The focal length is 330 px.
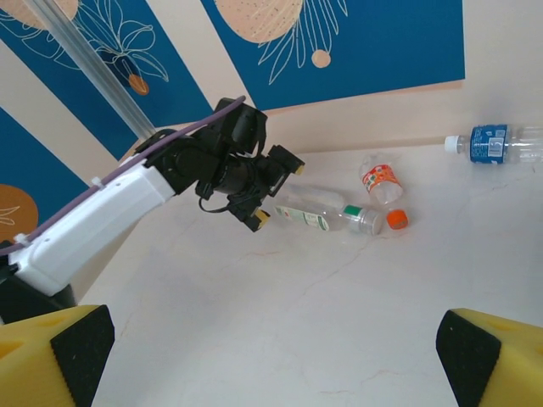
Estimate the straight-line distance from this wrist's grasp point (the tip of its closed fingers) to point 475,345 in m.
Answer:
0.050

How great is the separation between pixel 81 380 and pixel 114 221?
12.71 inches

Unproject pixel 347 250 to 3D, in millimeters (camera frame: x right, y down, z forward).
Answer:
(132, 80, 566)

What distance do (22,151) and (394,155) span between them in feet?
2.621

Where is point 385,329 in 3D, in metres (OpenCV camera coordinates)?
(0.158, 0.172, 0.453)

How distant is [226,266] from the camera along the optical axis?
2.154 ft

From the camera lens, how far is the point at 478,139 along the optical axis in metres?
0.532

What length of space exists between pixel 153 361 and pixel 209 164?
1.249 ft

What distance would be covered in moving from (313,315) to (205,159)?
0.938 ft

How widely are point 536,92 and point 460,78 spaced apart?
0.112 metres

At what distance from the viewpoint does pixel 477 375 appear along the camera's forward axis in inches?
3.07

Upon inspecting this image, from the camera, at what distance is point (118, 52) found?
2.609 ft

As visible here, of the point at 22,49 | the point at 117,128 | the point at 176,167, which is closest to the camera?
the point at 176,167

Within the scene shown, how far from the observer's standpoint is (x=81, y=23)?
30.12 inches

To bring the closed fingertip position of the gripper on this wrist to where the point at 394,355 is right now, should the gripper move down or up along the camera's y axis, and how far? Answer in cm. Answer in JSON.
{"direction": "down", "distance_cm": 16.3}

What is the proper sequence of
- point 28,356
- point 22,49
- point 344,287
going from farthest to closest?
1. point 22,49
2. point 344,287
3. point 28,356

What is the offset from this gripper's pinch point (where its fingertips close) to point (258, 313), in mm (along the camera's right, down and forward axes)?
(-20, 149, 461)

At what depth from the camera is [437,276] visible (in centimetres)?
47.1

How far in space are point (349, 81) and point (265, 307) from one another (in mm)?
436

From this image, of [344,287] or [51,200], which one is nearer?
[344,287]

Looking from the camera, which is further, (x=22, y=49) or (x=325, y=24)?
(x=22, y=49)

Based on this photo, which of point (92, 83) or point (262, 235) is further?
point (92, 83)

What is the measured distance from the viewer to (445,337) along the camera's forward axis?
0.091 meters

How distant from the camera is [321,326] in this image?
49.3 cm

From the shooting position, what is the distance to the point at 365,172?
2.168 feet

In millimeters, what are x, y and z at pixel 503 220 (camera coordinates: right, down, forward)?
(345, 24, 487)

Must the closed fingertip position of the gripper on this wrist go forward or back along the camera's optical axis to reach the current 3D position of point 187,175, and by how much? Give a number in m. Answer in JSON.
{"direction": "forward", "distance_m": 0.314}
